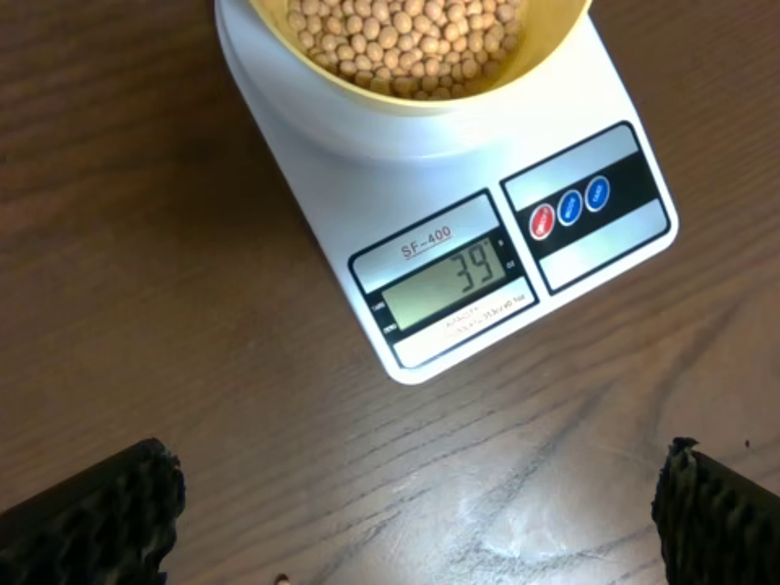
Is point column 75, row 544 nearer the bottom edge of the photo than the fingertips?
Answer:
yes
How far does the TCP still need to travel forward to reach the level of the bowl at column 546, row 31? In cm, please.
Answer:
13.1
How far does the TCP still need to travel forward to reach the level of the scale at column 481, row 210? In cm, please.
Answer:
14.8
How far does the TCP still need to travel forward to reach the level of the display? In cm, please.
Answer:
13.7
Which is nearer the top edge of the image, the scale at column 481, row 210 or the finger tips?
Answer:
the scale at column 481, row 210
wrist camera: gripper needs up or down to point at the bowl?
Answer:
up
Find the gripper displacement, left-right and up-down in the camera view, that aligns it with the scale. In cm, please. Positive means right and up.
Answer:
(+2.4, +0.4)
